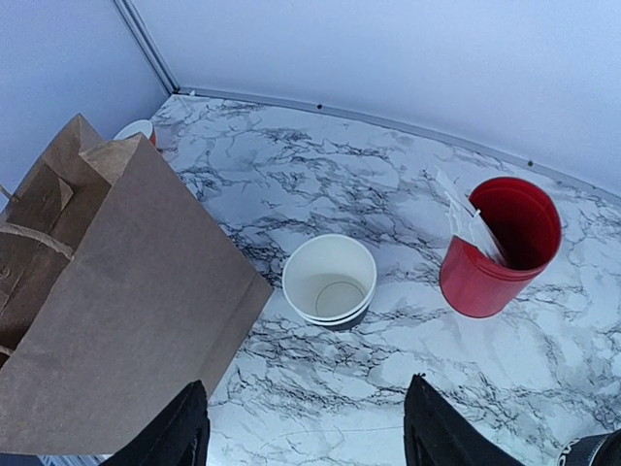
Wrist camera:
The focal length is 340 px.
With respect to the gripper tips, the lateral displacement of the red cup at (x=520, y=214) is 23.7 centimetres right.
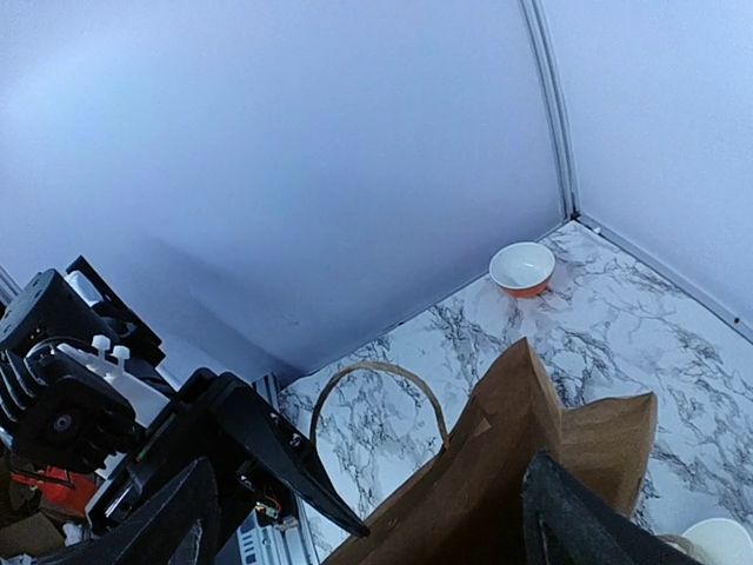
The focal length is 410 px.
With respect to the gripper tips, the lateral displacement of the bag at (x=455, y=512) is 6.9 centimetres right.
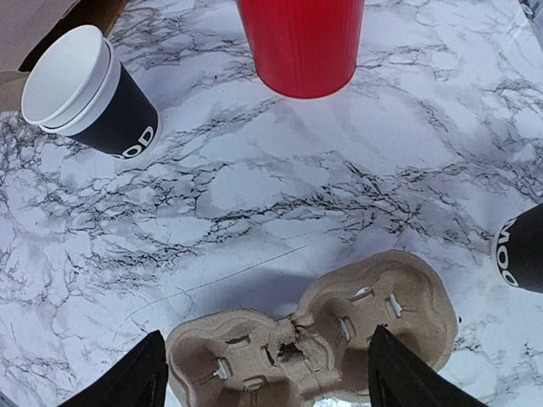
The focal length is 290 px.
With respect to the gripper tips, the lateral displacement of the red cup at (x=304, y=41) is 2.9 centimetres right.
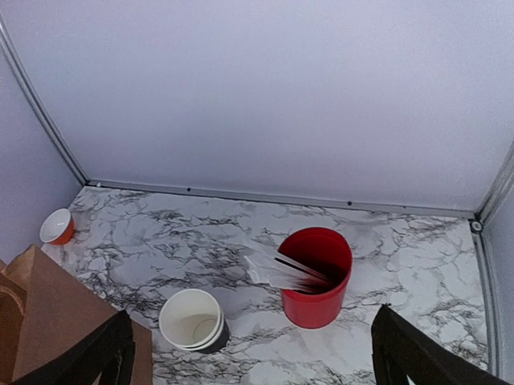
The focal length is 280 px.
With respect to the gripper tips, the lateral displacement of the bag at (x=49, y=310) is 20.5 centimetres left.
